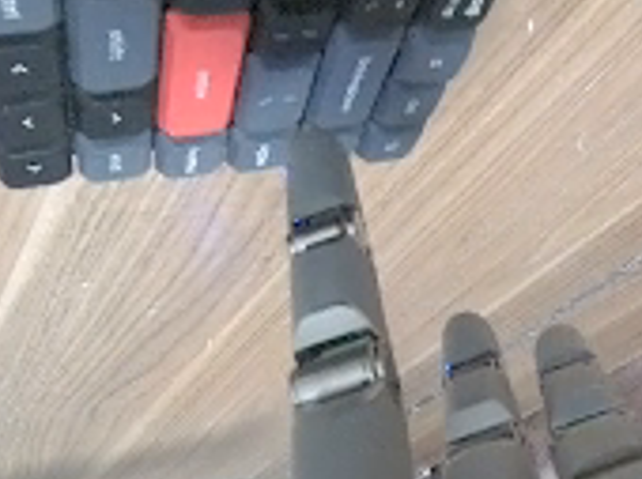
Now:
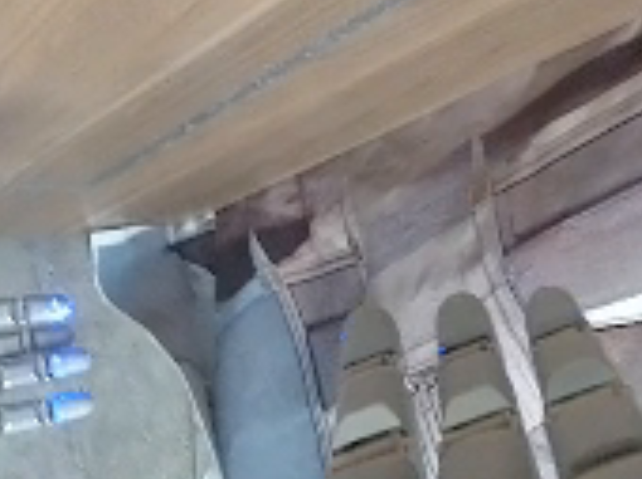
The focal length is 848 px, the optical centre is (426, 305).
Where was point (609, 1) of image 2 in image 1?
out of view
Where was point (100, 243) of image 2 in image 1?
out of view
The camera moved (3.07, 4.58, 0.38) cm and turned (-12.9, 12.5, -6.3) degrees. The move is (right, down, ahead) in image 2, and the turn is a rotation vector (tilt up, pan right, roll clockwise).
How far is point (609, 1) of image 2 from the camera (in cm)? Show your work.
Match in image 1: out of view, so can't triangulate
Depth ≈ 65.4 cm
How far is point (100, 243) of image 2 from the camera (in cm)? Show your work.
Match in image 1: out of view, so can't triangulate
Depth ≈ 105.7 cm
